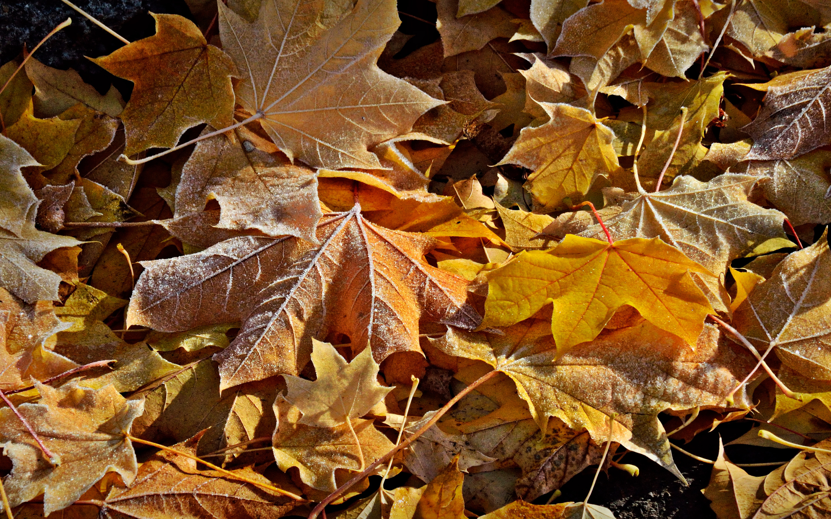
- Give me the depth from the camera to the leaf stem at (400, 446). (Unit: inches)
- 9.8 inches.
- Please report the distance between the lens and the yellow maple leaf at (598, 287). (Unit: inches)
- 9.8 inches.
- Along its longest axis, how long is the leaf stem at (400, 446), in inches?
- 3.6 inches.
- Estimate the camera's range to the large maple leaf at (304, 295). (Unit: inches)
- 10.4 inches.
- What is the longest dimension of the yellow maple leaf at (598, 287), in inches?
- 3.4 inches.
